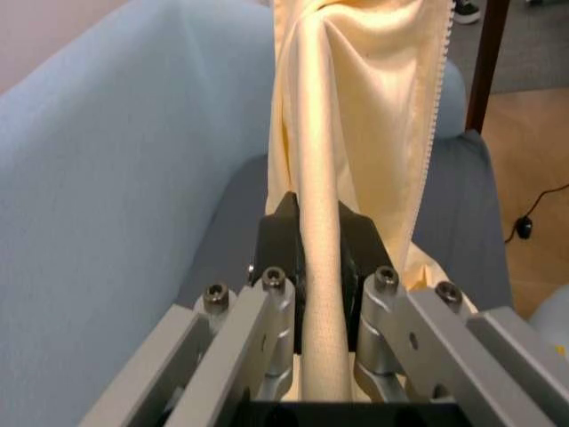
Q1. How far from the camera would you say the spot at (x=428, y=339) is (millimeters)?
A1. 70 millimeters

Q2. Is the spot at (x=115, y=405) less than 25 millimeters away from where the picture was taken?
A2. No

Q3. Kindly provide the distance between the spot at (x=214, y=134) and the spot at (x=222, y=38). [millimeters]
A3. 181 millimeters

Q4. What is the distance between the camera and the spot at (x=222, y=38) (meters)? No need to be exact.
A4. 0.67 meters

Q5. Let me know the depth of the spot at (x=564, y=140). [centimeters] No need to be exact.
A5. 109 centimeters

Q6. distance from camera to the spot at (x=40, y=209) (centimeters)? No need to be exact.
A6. 41 centimeters

